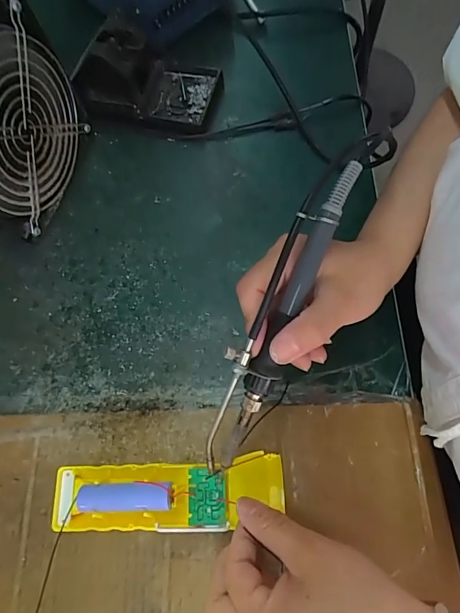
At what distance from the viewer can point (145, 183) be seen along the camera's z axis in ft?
1.228

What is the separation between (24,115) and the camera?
30.2 cm

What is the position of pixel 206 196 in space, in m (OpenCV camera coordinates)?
(-0.022, -0.103, 0.378)

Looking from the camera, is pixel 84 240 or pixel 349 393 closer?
pixel 349 393

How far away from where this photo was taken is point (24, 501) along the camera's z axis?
0.975 feet

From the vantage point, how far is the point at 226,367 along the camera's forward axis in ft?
1.083

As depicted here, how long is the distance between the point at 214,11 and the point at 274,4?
0.336m

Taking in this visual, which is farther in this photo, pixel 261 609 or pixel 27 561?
pixel 27 561

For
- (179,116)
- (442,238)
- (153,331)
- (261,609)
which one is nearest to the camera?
(261,609)

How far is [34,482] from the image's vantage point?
301 millimetres

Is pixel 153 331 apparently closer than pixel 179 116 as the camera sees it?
Yes

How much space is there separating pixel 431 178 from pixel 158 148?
9.69 inches

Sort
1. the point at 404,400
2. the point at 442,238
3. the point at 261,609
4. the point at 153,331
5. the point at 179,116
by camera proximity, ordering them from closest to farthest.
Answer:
the point at 261,609 < the point at 442,238 < the point at 404,400 < the point at 153,331 < the point at 179,116

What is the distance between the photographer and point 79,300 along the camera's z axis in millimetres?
351

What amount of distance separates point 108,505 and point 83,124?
323mm

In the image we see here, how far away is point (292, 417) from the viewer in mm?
307

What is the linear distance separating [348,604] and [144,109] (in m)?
0.406

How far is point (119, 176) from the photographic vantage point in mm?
379

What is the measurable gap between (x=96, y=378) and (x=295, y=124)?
29.7 centimetres

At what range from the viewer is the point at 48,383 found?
0.330 meters

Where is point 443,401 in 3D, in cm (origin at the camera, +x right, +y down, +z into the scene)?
(12.7, 5.7, 23.9)

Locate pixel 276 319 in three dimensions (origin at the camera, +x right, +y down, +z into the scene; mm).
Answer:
(28, 8, 241)

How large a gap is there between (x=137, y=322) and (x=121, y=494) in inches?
5.32
